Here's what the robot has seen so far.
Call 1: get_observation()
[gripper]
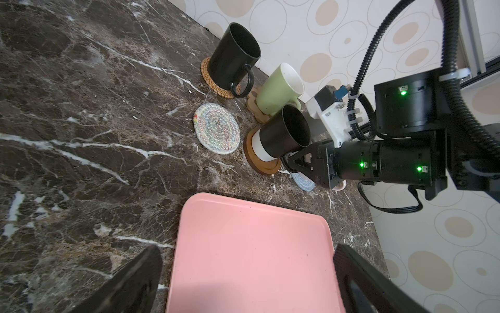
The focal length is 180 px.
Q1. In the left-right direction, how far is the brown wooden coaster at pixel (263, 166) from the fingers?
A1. right by 0.039 metres

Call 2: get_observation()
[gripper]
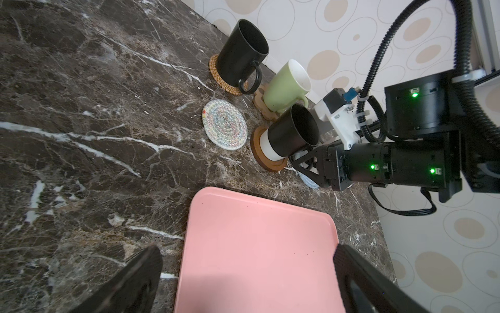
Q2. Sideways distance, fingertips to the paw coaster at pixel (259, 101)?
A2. right by 0.037 metres

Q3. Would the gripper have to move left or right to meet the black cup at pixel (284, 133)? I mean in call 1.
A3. right

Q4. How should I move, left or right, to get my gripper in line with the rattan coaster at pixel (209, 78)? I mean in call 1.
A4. left

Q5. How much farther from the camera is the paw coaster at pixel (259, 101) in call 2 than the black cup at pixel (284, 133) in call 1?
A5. 0.142 metres

